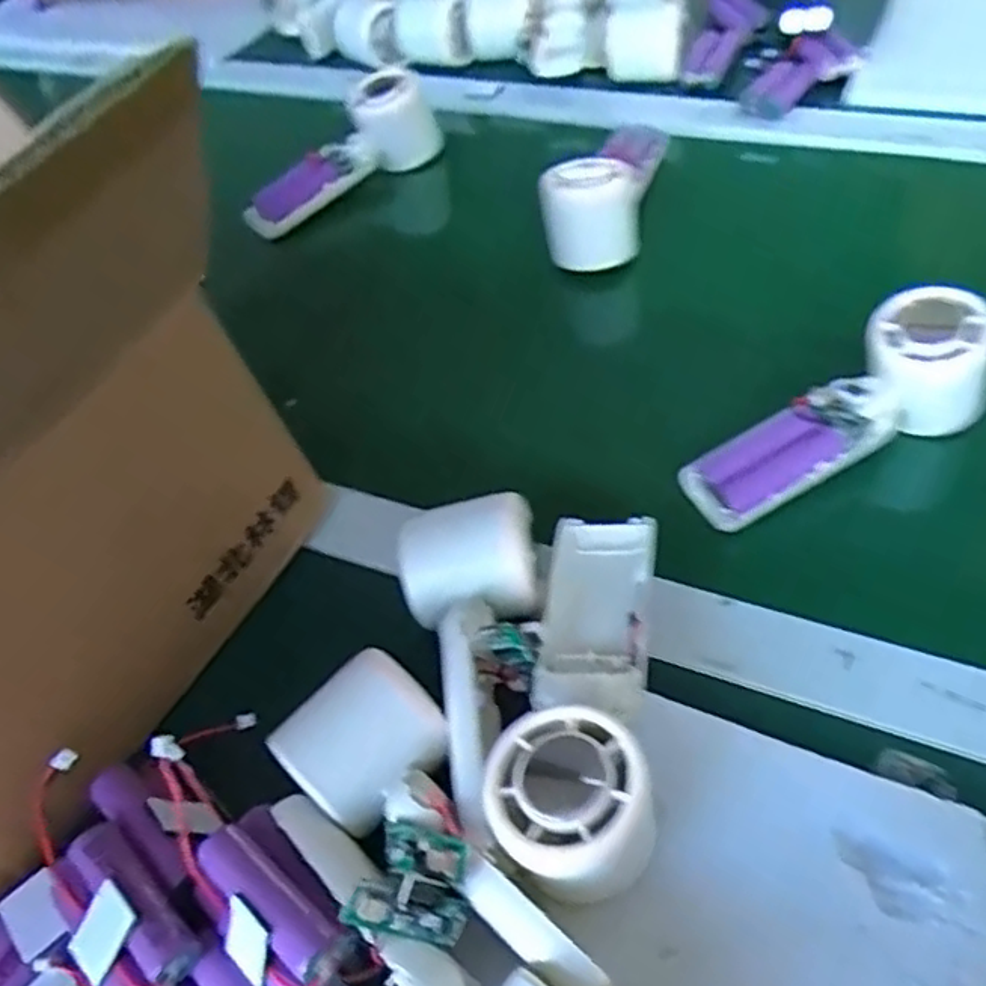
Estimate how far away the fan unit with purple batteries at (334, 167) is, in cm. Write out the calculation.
Edges: (244, 211), (434, 115)
True size ≈ 16.7 cm
Apparent size = √((434 - 244)² + (211 - 115)²) = 213 px
Focal length ≈ 860 px
Distance from the camera = focal length · true size / apparent size = 860 · 16.7 / 213 = 67.4 cm
